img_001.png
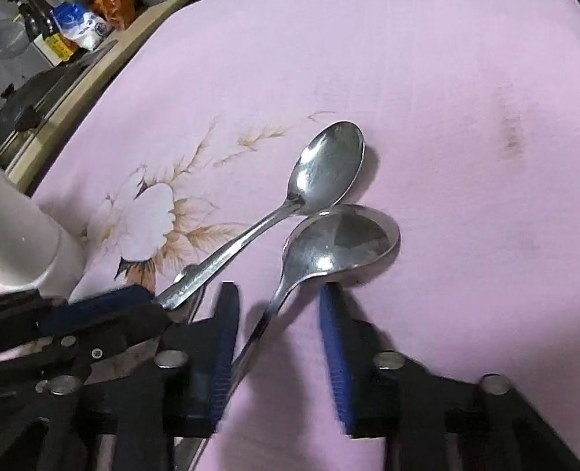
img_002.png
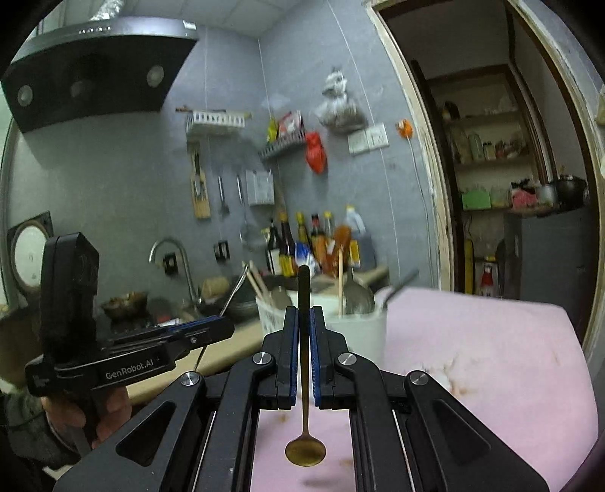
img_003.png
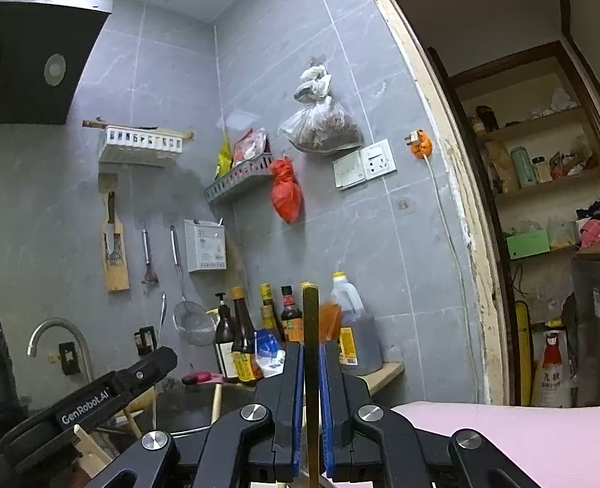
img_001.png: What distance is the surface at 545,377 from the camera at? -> 8.0 cm.
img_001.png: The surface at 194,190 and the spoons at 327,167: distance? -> 8.3 cm.
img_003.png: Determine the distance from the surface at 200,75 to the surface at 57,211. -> 82.5 cm.
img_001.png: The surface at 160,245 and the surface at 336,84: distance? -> 13.6 cm.
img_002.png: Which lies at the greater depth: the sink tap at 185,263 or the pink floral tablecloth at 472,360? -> The sink tap.
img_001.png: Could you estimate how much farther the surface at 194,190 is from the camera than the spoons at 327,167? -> 4.4 cm.
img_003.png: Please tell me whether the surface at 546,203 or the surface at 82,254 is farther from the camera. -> The surface at 546,203.
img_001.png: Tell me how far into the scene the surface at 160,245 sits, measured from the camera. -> 18.5 cm.
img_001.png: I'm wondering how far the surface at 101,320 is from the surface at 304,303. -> 8.8 cm.
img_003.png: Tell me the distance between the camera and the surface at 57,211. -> 68.6 cm.
